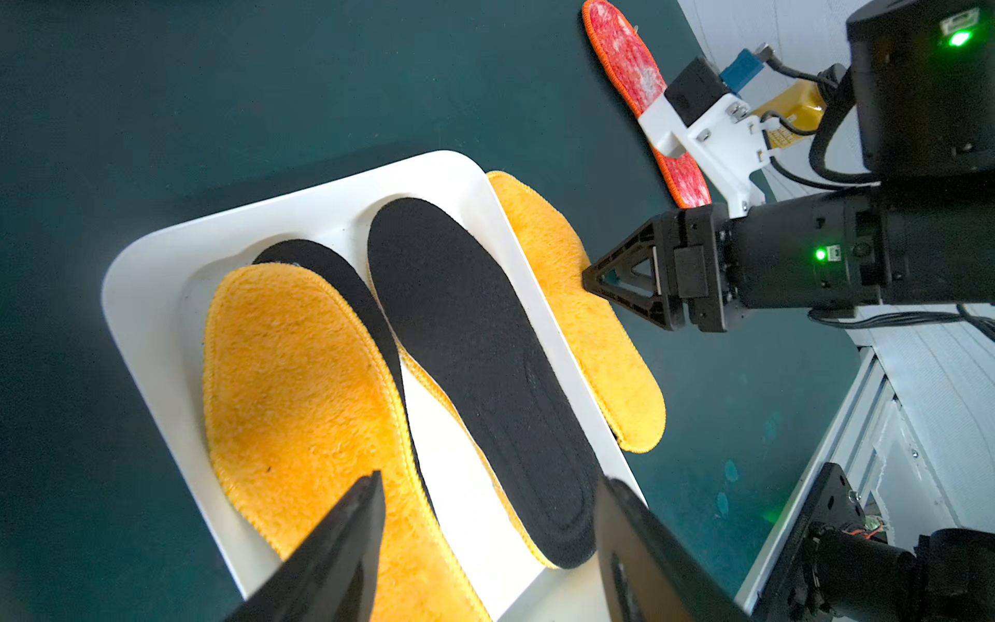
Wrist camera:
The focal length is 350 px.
The in-plane displacement between the gripper axis and the shallow white plastic tray at (164, 277) amounts to 14.7 cm to the left and 2.7 cm up.
To aim the arm at the red white-speckled fabric insole at (627, 61), jog it 13.5 cm to the right and 13.3 cm up.
To line the gripper up with the black insole at (447, 296), it needs to move 2.7 cm to the left.
Depth-wise, along the approach, the shallow white plastic tray at (164, 277) lies in front of the fingers by 8.1 cm.
